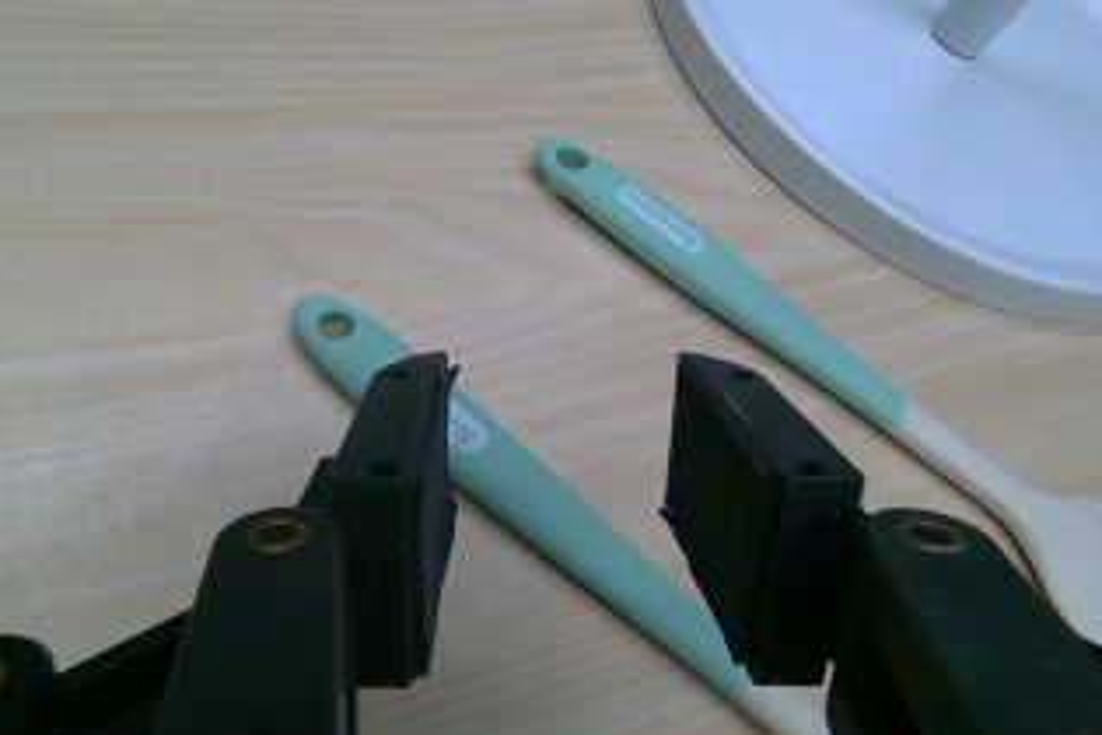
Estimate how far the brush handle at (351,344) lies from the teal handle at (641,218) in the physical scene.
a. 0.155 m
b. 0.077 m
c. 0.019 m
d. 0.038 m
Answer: b
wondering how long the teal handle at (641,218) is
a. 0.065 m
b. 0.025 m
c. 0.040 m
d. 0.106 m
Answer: d
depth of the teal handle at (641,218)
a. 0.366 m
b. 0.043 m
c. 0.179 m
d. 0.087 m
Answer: c
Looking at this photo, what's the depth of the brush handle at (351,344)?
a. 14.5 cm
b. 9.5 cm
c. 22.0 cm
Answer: a
